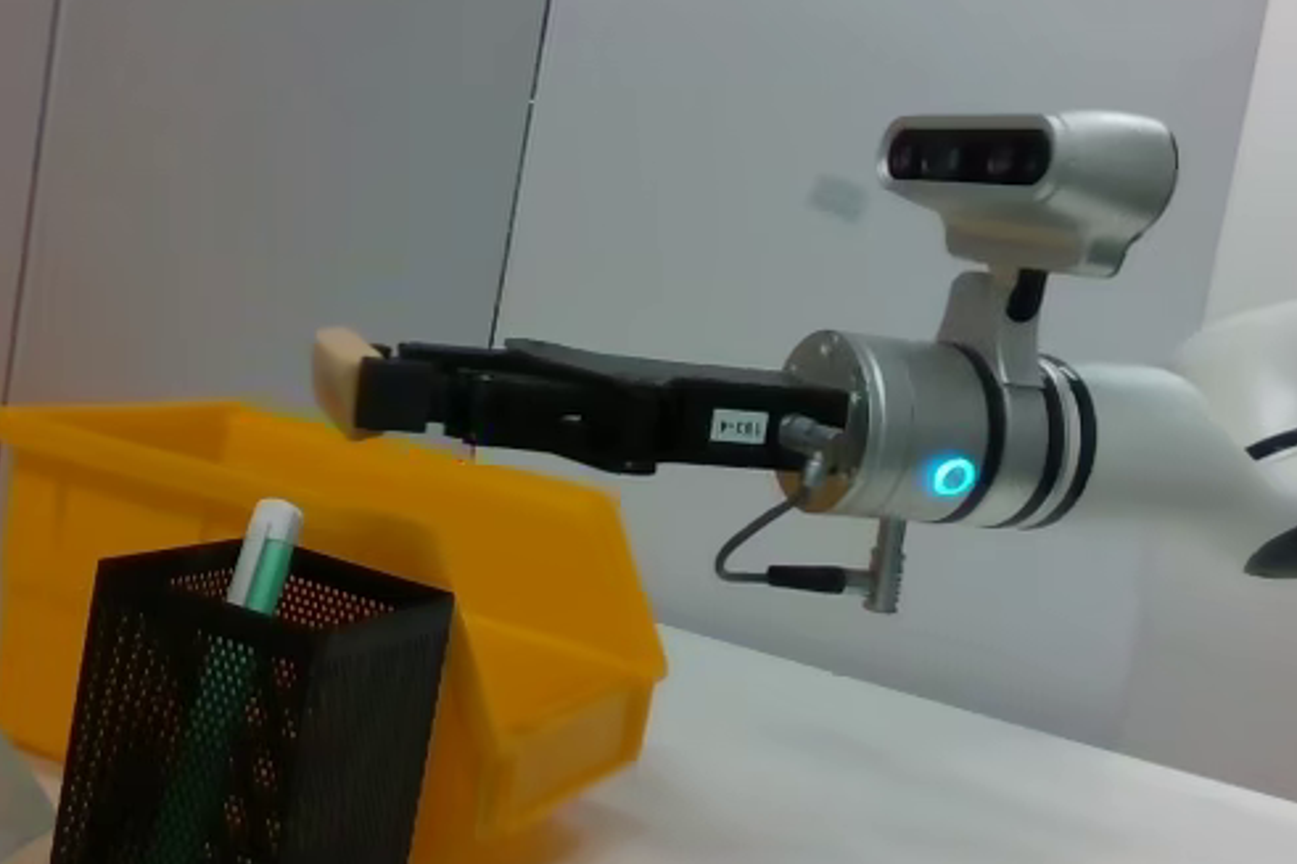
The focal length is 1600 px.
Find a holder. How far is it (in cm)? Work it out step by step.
Position in the image: (239, 807)
Opposite edges: (70, 730), (421, 794)
Apparent size = sqrt((421 - 70)**2 + (794 - 730)**2) = 357 px
Real size ~ 9.9 cm
Distance = focal length * real size / apparent size = 1600 * 9.9 / 357 = 44.4 cm
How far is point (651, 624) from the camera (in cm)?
61.4
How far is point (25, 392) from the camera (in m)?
0.661
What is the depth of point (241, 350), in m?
0.789
